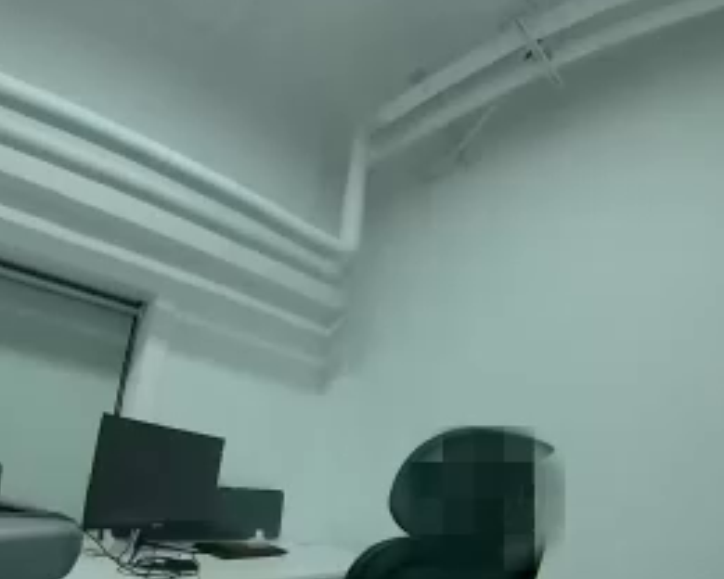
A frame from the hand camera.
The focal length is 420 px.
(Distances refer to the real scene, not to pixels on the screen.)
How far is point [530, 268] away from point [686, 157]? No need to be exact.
0.75 meters.

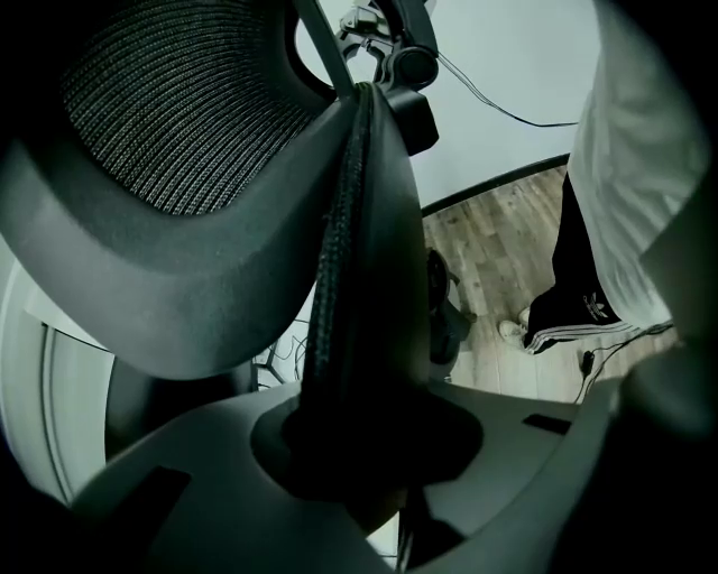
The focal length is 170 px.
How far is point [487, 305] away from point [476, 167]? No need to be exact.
0.86 meters.

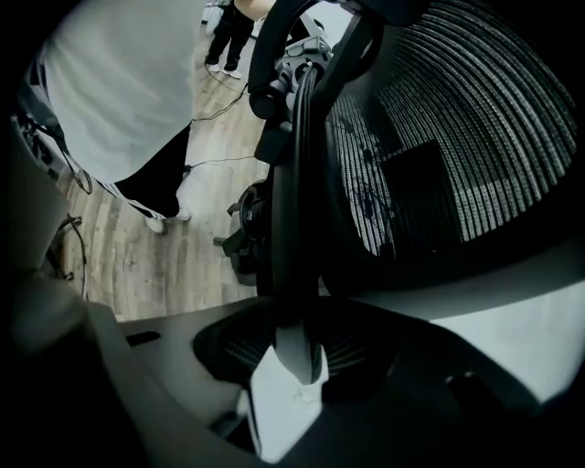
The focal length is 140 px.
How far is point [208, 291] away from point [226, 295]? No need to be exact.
0.13 meters.

